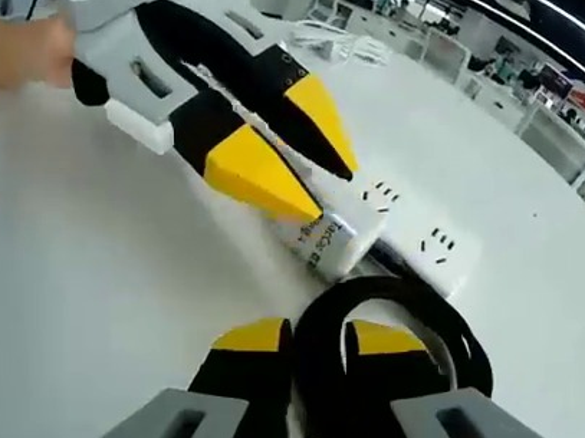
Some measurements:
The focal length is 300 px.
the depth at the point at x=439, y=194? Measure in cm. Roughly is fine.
27 cm
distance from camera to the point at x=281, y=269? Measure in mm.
160 mm
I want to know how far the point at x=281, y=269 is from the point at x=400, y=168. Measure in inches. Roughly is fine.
7 in
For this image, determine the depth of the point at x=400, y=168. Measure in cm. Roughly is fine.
28 cm
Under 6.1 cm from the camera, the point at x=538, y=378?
no
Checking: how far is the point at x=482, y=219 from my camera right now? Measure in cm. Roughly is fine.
27 cm
